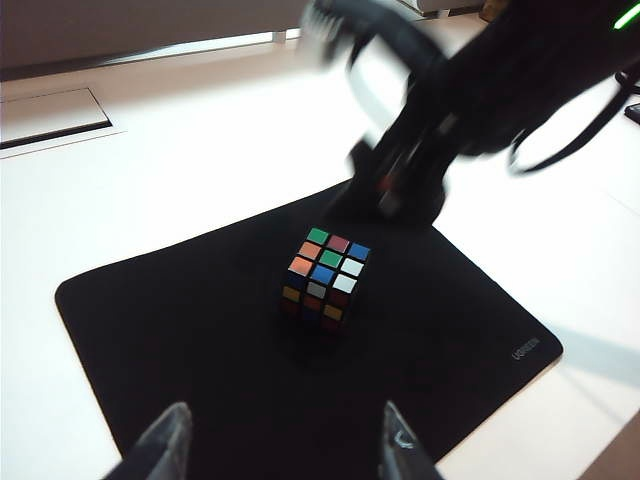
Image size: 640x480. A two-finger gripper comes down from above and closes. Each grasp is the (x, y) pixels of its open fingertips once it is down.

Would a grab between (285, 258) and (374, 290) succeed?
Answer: Yes

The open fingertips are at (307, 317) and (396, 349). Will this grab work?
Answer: No

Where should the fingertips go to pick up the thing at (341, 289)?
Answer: [[285, 265], [365, 298]]

